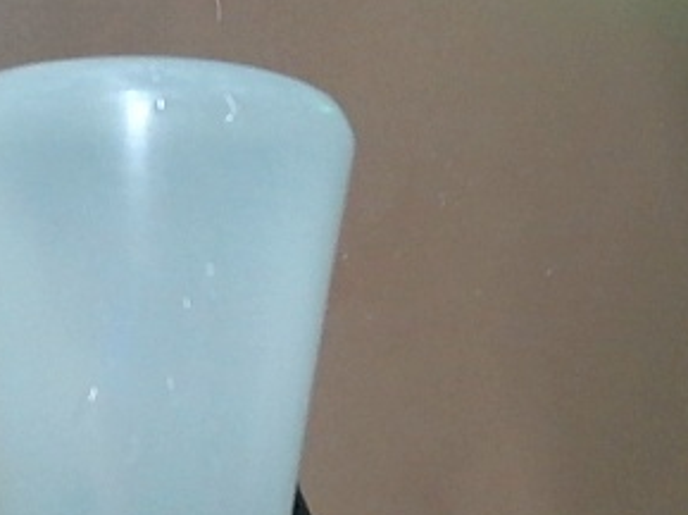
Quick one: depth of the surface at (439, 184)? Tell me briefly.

The camera is separated from the surface at (439, 184) by 416mm.

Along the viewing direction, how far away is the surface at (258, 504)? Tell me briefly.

The depth of the surface at (258, 504) is 114mm.

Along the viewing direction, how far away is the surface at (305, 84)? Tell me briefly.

The depth of the surface at (305, 84) is 391mm.

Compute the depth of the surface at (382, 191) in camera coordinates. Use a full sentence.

The distance between the camera and the surface at (382, 191) comes out to 401mm.

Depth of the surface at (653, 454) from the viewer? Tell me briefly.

The surface at (653, 454) lies at roughly 449mm from the camera.

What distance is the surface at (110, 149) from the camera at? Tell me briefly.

The surface at (110, 149) sits 104mm from the camera.

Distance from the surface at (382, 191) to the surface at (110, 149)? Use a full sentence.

The distance separating the surface at (110, 149) and the surface at (382, 191) is roughly 300mm.

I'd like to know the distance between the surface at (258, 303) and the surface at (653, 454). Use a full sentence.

Going straight from the surface at (258, 303) to the surface at (653, 454) covers 375mm.

